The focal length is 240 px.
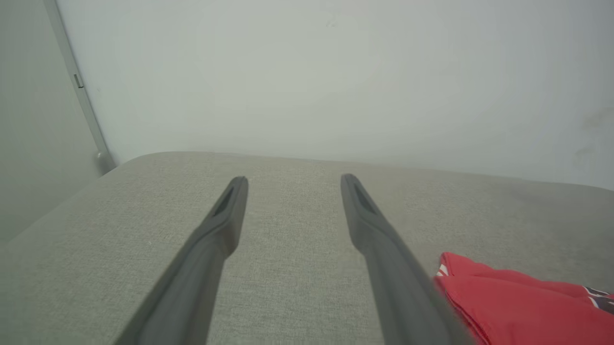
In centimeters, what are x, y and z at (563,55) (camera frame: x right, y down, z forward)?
(60.1, -25.5, 51.5)

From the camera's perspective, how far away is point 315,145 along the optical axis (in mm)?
655

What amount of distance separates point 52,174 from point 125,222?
503mm

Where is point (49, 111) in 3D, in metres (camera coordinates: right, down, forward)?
(-0.637, -0.132, 0.554)

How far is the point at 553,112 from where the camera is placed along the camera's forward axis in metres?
0.574

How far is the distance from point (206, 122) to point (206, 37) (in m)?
0.214

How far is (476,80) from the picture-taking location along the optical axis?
0.553m

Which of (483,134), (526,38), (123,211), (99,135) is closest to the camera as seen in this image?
(123,211)

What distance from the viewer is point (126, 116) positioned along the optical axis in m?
0.672

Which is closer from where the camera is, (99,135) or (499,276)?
(499,276)

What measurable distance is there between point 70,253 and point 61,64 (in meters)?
0.596

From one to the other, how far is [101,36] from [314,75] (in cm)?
54.3

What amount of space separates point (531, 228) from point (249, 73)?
24.12 inches

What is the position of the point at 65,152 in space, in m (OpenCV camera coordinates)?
(-0.644, -0.032, 0.606)

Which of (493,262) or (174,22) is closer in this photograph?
(493,262)

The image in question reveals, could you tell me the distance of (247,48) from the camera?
0.556m

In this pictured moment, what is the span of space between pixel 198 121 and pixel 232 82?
0.156 m

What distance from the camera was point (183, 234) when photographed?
0.281 meters

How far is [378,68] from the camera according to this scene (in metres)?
0.555

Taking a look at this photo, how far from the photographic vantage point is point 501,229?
312 mm

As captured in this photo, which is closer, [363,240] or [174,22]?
[363,240]

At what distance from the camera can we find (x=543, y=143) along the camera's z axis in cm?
61.3

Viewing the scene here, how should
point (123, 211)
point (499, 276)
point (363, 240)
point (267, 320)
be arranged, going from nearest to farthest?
1. point (363, 240)
2. point (267, 320)
3. point (499, 276)
4. point (123, 211)
